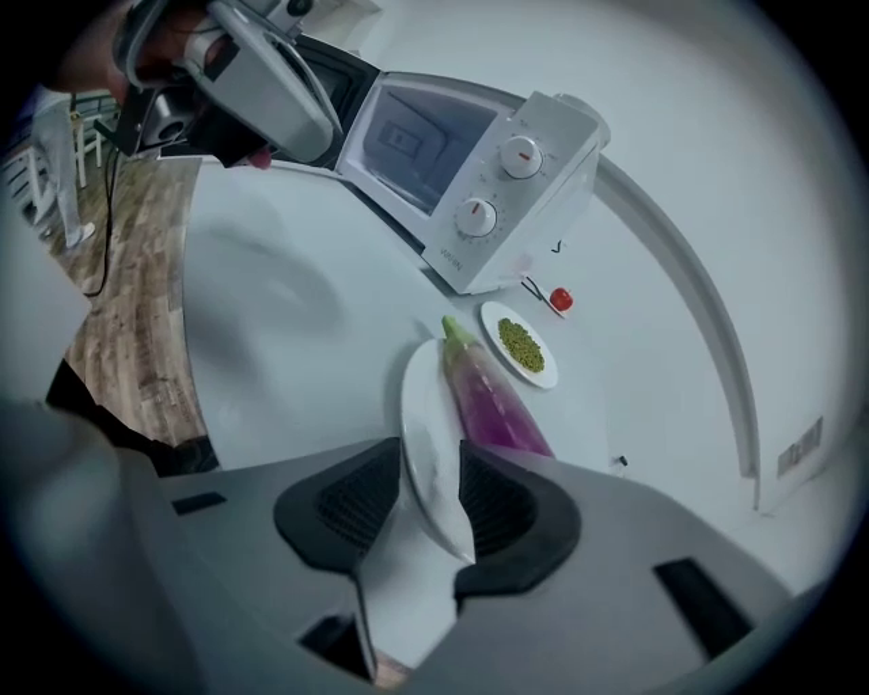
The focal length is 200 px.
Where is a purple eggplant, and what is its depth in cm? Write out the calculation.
Position in the image: (492, 401)
Endpoints: (459, 411), (508, 380)
Span in pixels = sqrt((508 - 459)^2 + (411 - 380)^2) = 58 px
Real span: about 4.1 cm
Distance from the camera = focal length * real span / span in pixels = 200 * 4.1 / 58 = 14.1 cm
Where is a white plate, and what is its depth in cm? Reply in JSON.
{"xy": [418, 428], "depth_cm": 12.3}
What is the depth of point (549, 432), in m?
0.20
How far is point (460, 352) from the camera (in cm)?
15.1
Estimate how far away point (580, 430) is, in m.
0.24
